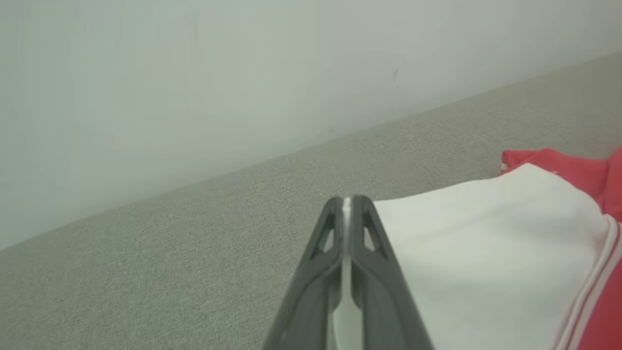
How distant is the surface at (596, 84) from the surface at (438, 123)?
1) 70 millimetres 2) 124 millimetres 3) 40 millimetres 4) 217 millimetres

4

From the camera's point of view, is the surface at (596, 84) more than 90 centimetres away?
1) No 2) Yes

1

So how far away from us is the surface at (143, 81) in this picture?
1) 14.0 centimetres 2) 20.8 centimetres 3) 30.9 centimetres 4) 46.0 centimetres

4

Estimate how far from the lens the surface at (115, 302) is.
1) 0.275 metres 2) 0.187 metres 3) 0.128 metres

1

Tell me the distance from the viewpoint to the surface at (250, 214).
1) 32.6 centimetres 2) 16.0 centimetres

1

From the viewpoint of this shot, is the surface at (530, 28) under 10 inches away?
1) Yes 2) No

2

